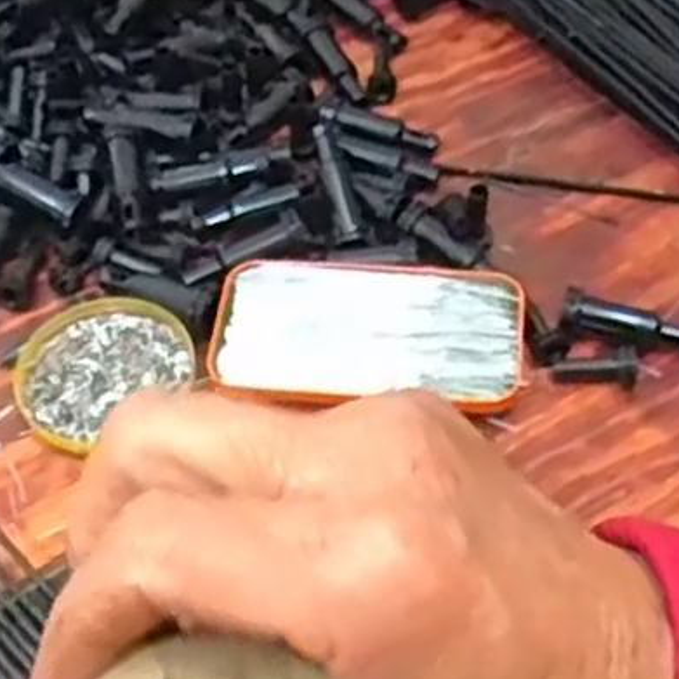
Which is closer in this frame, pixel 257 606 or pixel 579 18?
pixel 257 606

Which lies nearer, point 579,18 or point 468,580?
point 468,580

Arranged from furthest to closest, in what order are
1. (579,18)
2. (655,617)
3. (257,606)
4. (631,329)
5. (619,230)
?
(579,18) > (619,230) > (631,329) > (655,617) > (257,606)

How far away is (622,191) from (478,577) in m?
0.459

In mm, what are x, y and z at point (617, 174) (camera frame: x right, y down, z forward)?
(153, -91, 646)

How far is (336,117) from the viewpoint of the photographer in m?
0.649

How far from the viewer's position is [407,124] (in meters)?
0.669

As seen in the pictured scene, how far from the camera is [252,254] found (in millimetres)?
598

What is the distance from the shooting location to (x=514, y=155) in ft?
2.154

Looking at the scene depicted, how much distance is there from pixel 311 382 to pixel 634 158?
0.769ft

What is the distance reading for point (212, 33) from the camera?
0.696 meters

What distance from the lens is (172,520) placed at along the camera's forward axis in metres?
0.214

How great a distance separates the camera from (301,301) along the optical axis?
579mm

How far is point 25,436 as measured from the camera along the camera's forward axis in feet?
1.794

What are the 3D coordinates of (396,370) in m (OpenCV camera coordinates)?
(0.027, 0.015, 0.551)

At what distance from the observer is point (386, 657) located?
206 mm

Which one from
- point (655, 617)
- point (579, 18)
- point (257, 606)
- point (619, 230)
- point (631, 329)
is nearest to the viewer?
point (257, 606)

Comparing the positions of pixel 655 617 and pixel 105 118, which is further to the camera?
pixel 105 118

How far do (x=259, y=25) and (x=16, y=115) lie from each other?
6.08 inches

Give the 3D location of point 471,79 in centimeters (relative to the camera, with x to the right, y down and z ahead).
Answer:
(8.0, -15.7, 71.1)

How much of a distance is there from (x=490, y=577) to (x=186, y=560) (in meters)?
0.055

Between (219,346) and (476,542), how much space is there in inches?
14.15

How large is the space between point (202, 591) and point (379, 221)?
0.411 metres
